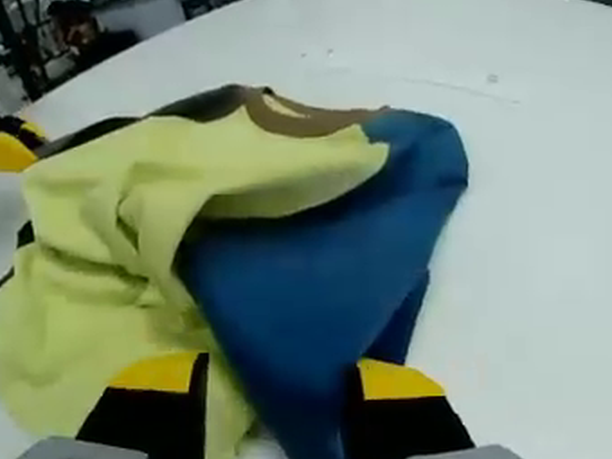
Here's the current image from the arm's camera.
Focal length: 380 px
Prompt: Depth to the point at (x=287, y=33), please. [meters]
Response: 0.523 m

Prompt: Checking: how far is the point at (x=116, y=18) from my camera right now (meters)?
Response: 2.195 m

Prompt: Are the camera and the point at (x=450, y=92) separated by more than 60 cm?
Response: Nope

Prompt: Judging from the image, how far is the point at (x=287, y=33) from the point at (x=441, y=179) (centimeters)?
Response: 42.2 cm

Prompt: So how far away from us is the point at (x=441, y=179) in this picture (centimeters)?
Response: 21.4 cm

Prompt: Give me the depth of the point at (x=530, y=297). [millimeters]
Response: 160 mm

